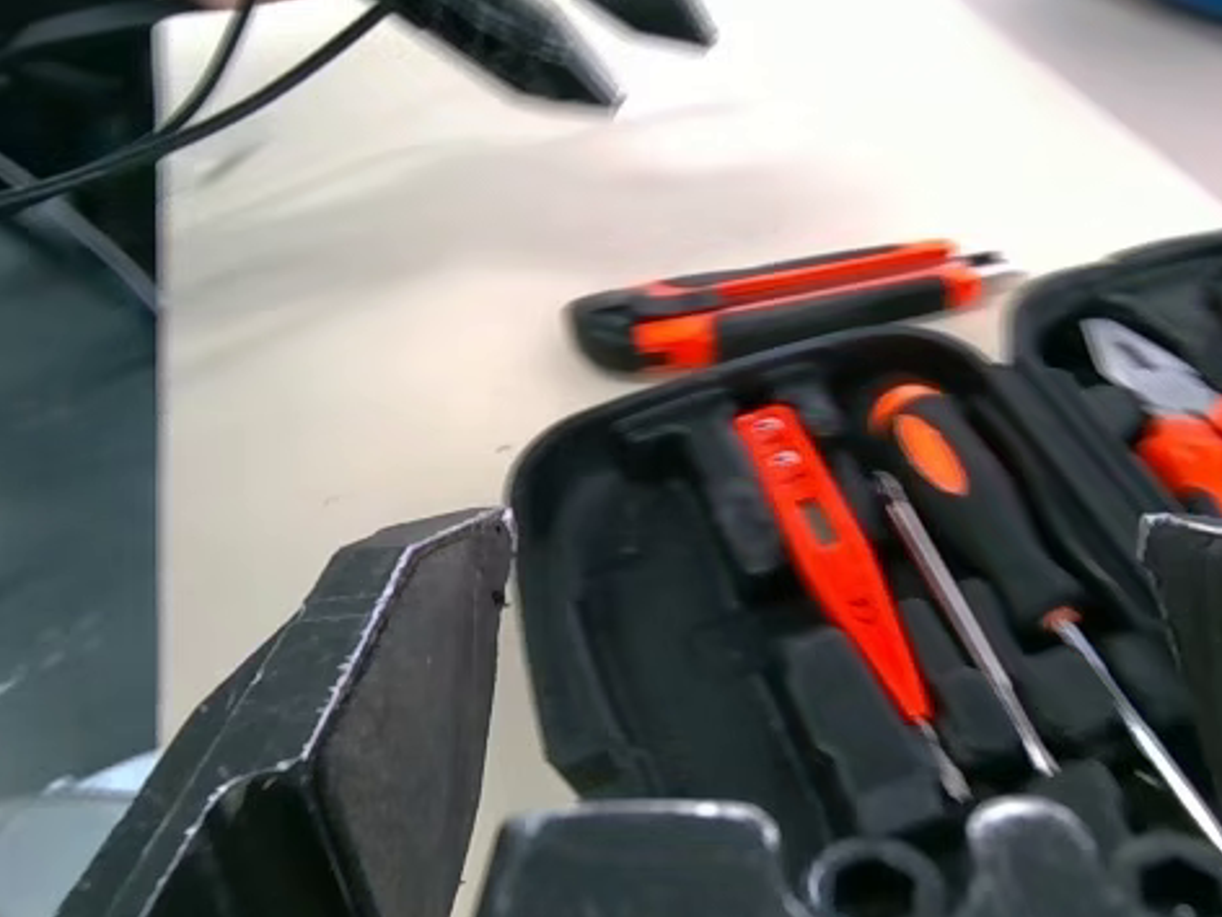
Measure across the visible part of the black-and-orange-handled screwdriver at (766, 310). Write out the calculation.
Physical span ~ 15.0 cm
Opposite edges: (579, 340), (1006, 273)
Span in pixels = sqrt((1006 - 579)**2 + (340 - 273)**2) = 432 px
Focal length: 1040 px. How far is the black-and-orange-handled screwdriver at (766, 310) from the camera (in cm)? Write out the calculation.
Distance = focal length * physical span / span in pixels = 1040 * 15.0 / 432 = 36.1 cm
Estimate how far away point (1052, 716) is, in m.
0.223
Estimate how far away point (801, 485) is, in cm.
27.1
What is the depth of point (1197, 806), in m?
0.213
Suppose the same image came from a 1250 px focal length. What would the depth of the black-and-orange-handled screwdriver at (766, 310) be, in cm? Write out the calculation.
Distance = focal length * physical span / span in pixels = 1250 * 15.0 / 432 = 43.4 cm
